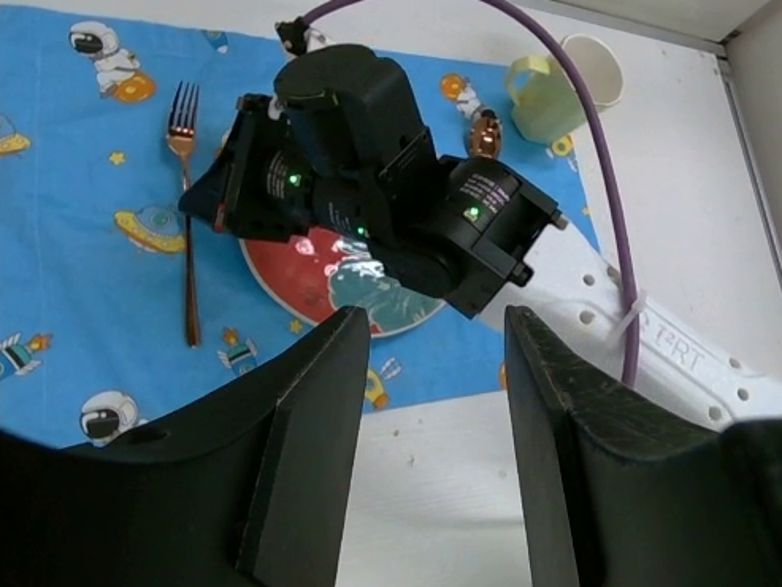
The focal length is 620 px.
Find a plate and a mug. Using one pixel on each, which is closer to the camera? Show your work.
Plate: pixel (319, 272), depth ≈ 53.0 cm
Mug: pixel (549, 113), depth ≈ 64.9 cm
Compare the depths: 53.0 < 64.9
Answer: plate
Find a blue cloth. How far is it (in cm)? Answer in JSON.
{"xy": [94, 357], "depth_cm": 44.4}
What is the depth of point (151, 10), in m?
0.547
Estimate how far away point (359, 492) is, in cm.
50.0
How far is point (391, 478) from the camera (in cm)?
51.6
